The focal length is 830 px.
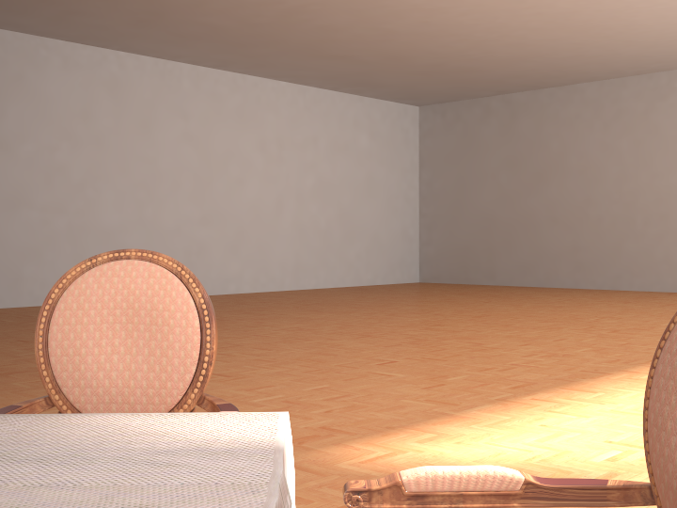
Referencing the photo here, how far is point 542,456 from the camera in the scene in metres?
3.65

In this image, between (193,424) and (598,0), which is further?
(598,0)

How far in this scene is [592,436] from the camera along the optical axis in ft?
13.2

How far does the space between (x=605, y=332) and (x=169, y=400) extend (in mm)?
7501

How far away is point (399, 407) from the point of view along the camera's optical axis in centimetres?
473

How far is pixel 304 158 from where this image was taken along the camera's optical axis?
53.7 feet

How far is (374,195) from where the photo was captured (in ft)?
58.8

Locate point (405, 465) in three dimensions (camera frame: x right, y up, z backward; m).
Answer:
(0.28, -0.89, -3.52)

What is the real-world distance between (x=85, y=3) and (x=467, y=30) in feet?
17.5

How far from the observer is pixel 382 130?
18.1 meters

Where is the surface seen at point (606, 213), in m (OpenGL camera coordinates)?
(5.11, 0.78, -15.97)

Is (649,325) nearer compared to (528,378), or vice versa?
(528,378)

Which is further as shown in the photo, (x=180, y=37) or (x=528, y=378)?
(x=180, y=37)

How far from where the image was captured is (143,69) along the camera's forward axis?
13660mm

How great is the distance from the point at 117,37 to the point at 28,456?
40.2 ft

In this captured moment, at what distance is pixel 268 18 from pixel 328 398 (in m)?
7.66

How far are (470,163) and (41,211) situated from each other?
9.32 metres

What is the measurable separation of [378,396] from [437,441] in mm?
1169

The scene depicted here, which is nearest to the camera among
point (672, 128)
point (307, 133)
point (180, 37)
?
point (180, 37)

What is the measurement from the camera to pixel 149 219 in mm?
13762

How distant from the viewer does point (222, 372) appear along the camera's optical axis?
6045 mm

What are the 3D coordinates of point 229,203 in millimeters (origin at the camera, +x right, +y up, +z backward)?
(-1957, 905, -15010)

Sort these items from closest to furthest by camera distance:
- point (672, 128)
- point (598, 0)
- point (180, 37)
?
point (598, 0), point (180, 37), point (672, 128)
